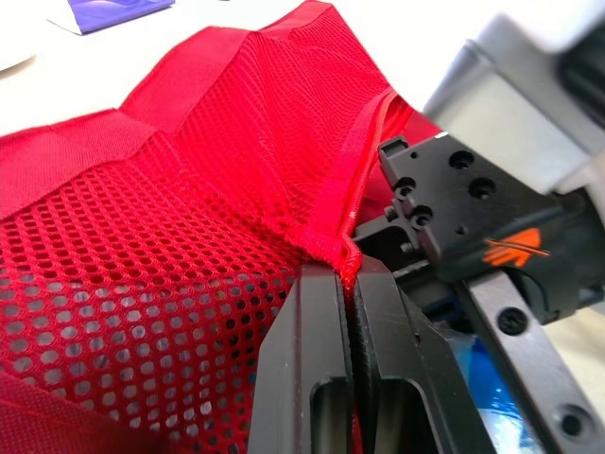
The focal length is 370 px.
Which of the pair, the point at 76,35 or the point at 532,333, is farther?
the point at 76,35

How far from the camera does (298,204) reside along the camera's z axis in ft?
0.427

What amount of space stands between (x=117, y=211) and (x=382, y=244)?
0.088 metres

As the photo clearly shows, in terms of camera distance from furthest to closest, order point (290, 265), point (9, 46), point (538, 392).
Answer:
point (9, 46) > point (290, 265) > point (538, 392)

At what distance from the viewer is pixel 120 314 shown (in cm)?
9.5

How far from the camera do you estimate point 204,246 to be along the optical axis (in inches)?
4.61

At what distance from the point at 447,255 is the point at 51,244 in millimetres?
114

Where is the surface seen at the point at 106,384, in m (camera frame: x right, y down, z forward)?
(-0.047, 0.038, 0.087)

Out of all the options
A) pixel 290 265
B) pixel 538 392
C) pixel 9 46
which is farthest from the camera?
pixel 9 46

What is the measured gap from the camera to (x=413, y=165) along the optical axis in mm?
111

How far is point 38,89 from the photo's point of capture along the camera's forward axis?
0.302m

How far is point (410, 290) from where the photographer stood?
102 millimetres

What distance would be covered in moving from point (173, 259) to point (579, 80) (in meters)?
0.107

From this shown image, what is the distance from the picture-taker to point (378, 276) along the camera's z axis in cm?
7.7

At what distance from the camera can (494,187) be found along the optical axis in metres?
0.101

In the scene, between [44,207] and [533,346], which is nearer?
[533,346]

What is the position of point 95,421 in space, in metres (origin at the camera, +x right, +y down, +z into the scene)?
(-0.048, 0.045, 0.085)

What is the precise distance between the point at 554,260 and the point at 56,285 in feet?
0.435

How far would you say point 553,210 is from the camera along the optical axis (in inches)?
3.55

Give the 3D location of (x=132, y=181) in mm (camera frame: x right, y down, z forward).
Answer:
(-66, -17, 141)

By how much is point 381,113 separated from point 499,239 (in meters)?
0.059

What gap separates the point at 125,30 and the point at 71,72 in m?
0.099

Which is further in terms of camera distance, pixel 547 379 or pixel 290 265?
pixel 290 265
